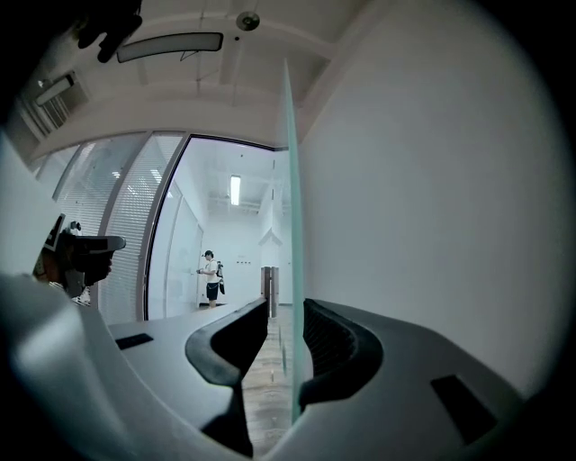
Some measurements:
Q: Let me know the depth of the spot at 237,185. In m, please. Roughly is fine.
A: Roughly 2.8 metres from the viewpoint.
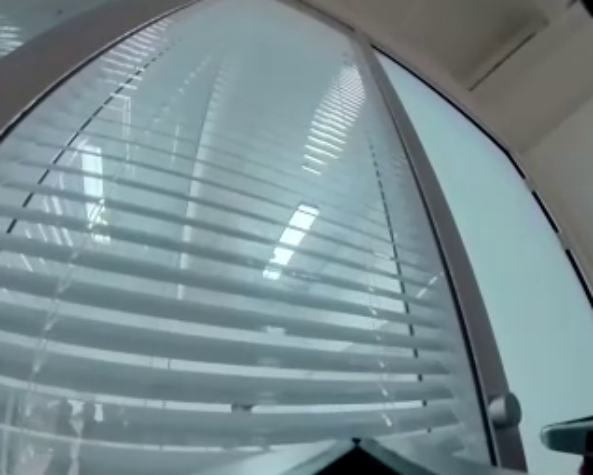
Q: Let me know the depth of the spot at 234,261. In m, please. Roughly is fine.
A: Roughly 0.2 metres from the viewpoint.
